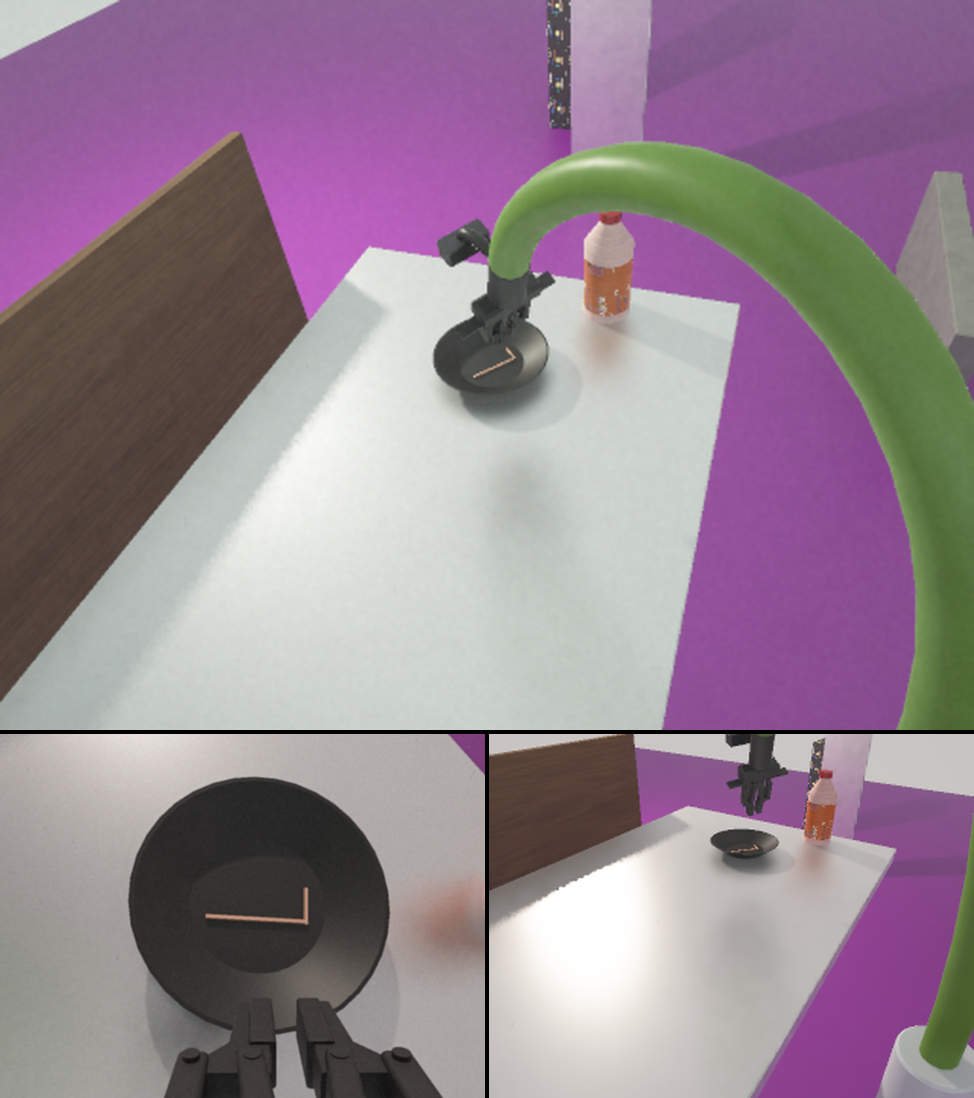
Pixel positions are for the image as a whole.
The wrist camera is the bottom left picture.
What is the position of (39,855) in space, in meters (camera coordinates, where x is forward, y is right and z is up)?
(0.244, -0.128, 0.038)

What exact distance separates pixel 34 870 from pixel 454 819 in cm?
30.1

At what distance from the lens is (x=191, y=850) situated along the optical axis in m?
0.248

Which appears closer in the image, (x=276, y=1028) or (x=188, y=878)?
(x=276, y=1028)

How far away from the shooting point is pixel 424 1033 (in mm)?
254

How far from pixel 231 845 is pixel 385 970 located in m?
0.134

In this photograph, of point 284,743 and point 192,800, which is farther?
point 284,743

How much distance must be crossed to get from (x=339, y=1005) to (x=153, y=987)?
0.112m

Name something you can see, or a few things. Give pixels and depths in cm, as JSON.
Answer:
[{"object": "plate", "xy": [258, 875], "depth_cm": 25.7}, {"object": "hex key", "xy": [267, 919], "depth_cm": 24.9}]

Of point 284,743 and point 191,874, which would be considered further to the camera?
point 284,743

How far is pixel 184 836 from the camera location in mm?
244

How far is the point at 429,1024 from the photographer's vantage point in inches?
10.08

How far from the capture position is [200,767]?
27.2 cm

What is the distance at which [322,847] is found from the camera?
26.0cm

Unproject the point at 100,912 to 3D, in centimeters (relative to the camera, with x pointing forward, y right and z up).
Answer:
(24.2, -8.9, 0.2)

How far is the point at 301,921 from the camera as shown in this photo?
252mm

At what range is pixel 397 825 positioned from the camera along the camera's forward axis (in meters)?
0.284

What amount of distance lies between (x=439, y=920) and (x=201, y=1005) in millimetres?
179
